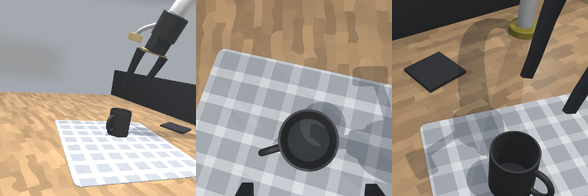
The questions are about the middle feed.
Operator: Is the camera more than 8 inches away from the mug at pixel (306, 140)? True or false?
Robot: True.
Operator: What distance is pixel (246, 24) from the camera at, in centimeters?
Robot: 38.1
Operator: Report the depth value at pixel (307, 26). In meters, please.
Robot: 0.369
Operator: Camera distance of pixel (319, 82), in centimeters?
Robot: 33.8
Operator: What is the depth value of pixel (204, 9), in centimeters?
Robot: 39.7
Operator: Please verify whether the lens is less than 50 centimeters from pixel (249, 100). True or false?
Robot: True.
